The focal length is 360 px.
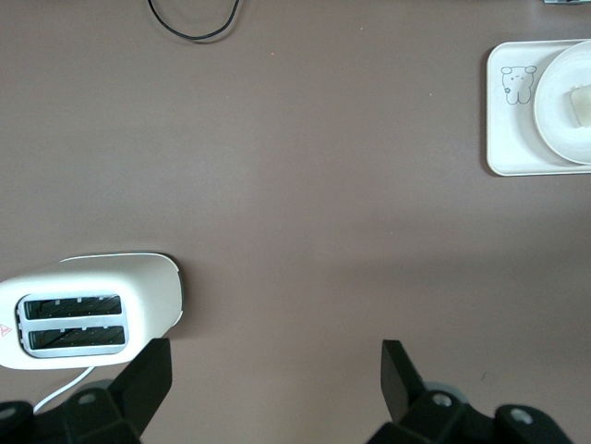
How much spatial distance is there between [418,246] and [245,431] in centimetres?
46.2

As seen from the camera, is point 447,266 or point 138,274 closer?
point 138,274

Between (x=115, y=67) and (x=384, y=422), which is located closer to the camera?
(x=115, y=67)

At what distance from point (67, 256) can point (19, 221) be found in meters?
0.101

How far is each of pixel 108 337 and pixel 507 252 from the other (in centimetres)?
66.2

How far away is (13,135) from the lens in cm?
60.6

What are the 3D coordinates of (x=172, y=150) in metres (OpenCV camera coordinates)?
(-0.216, -0.129, 0.611)

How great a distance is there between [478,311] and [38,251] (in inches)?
31.06

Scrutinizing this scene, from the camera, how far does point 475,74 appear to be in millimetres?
606

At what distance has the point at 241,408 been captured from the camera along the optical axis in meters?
0.650

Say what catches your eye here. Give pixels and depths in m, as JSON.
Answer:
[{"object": "tray", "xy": [507, 129], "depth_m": 0.610}]

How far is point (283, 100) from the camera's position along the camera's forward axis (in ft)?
1.988

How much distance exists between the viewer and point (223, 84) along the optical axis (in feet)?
1.978

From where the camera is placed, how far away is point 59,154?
60.9cm

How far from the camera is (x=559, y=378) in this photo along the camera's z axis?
2.139ft

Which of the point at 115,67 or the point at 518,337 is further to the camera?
the point at 518,337

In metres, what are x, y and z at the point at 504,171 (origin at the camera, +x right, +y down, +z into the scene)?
(0.356, -0.094, 0.613)

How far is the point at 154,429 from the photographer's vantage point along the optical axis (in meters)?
0.652
